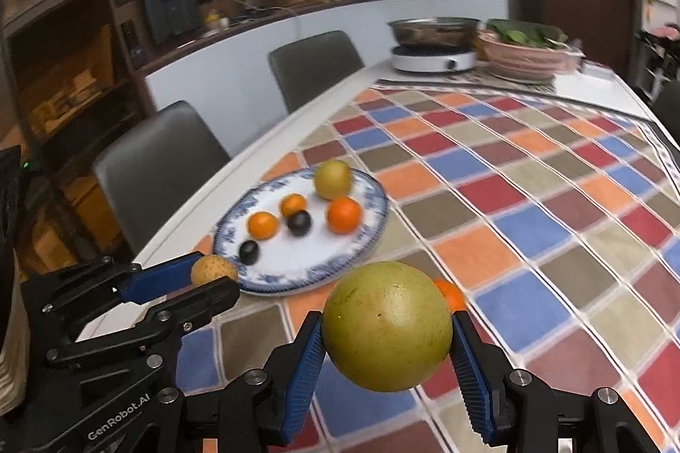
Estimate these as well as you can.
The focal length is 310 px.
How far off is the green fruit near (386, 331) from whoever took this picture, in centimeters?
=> 9.2 centimeters
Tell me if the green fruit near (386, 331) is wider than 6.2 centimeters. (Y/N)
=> N
